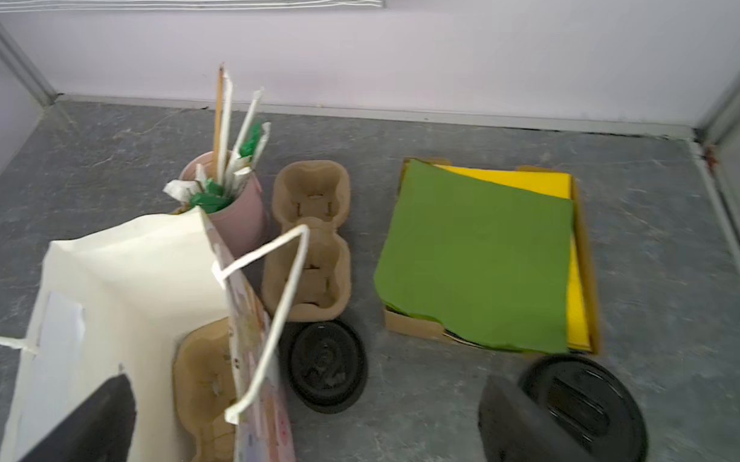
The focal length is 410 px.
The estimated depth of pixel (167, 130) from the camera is 68.2 centimetres.
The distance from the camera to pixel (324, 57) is 62.4 centimetres.
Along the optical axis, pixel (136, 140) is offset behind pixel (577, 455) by 59.5 centimetres.
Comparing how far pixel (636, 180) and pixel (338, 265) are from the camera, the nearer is pixel (338, 265).
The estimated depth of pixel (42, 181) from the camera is 63.6 centimetres.
